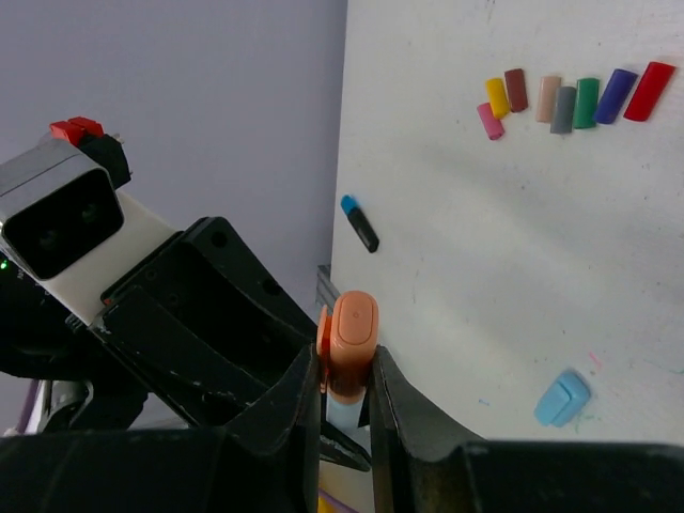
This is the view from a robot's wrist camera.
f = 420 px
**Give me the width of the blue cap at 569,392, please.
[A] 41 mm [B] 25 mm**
B

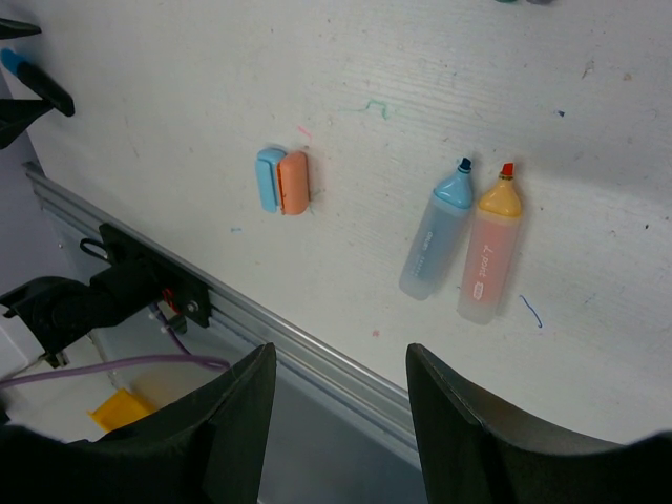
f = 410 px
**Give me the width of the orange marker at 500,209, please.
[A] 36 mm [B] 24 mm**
B

